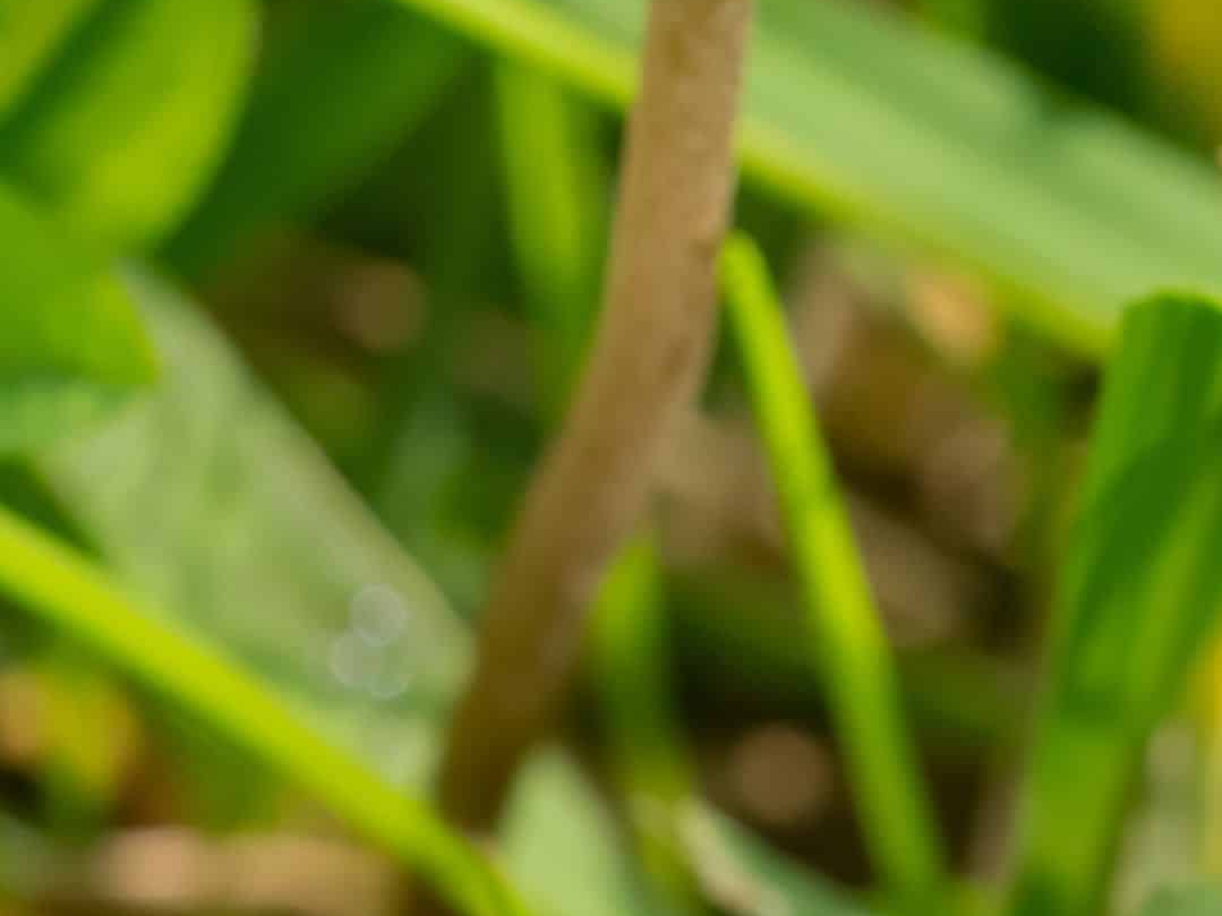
(1) Distance of the wide green leaf blade @ 1147,575 from the lens?
Solution: Approx. 8.3 centimeters
(2) If I drew a straight line from the green grass blade @ 563,335 to the mushroom stem @ 618,370, how long would it be?
Solution: Approx. 2.4 centimeters
(3) I'd like the distance from the camera to the grass blade @ 838,600.
Solution: Approx. 9.1 centimeters
(4) Of the two, the green grass blade @ 563,335 and the mushroom stem @ 618,370, which one is farther back?
Solution: The green grass blade
(5) Range to the spot at 282,487?
Solution: Approx. 10.0 centimeters
